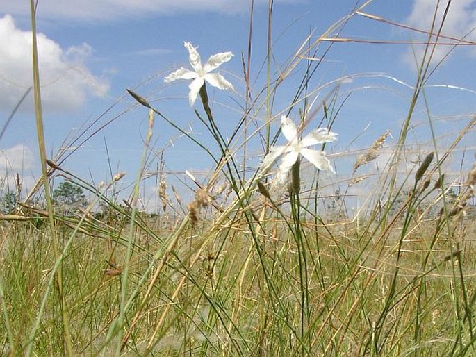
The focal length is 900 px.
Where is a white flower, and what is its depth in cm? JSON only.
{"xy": [298, 149], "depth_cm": 47.2}
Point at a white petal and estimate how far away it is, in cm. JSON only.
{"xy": [318, 137], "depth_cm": 46.8}
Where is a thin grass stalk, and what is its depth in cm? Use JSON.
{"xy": [129, 248], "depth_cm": 45.6}
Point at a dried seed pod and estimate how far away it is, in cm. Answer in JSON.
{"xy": [424, 167], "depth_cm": 51.2}
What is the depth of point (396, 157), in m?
0.60
